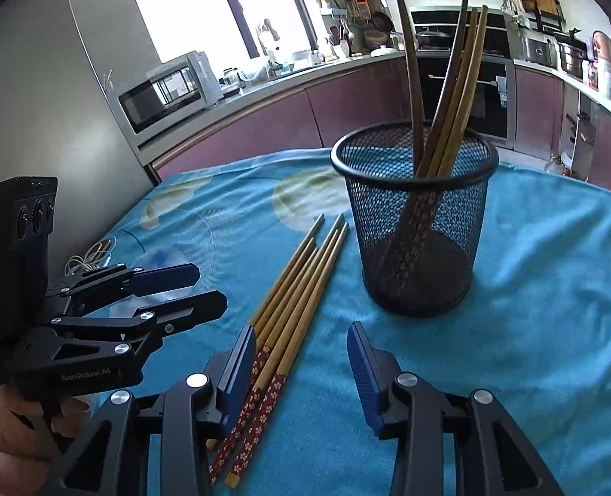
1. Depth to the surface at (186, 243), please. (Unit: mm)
304mm
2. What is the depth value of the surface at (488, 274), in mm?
159mm
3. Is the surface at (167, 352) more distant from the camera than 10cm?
yes
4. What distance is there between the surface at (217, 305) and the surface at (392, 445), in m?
0.126m
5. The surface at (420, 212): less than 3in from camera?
no
